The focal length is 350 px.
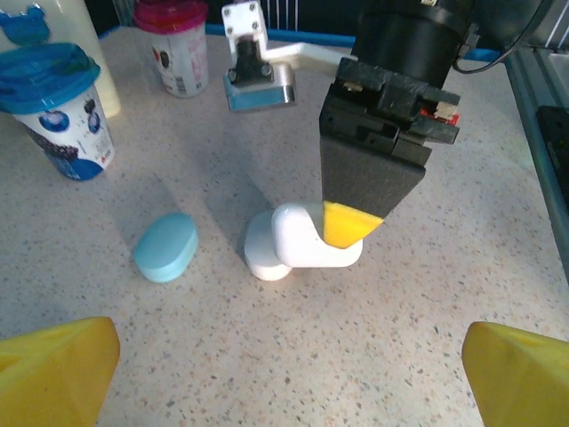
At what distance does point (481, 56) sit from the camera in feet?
1.92

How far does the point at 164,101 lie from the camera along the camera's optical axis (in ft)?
1.55

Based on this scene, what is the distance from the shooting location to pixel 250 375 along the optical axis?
0.739ft

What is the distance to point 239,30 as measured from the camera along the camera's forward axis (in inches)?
7.16

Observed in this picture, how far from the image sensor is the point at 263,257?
0.850 feet

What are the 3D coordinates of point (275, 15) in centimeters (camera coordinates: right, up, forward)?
(-1.8, 37.8, 65.8)

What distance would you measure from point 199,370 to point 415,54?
22.7cm

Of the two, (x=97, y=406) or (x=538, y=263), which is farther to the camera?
(x=538, y=263)

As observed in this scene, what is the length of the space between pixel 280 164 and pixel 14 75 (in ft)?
0.83

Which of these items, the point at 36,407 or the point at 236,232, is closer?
the point at 36,407

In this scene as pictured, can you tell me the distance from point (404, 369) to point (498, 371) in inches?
6.45

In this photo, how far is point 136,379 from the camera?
0.23 m

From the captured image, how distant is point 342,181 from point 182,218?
15.4 cm

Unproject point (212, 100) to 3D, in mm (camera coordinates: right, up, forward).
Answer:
(-99, 153, 473)

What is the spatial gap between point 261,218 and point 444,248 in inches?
6.17

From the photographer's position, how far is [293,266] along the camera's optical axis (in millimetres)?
233

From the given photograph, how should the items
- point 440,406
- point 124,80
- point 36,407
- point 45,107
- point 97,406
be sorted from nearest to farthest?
point 36,407
point 97,406
point 440,406
point 45,107
point 124,80

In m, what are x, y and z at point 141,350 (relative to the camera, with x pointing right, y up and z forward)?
(-0.099, -0.095, 0.239)

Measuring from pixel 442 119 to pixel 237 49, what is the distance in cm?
11.3

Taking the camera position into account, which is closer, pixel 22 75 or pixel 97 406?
pixel 97 406

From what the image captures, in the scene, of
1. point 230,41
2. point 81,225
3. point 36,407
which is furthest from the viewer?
point 81,225

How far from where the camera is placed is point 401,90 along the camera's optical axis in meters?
0.16

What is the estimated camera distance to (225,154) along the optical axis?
1.278 feet
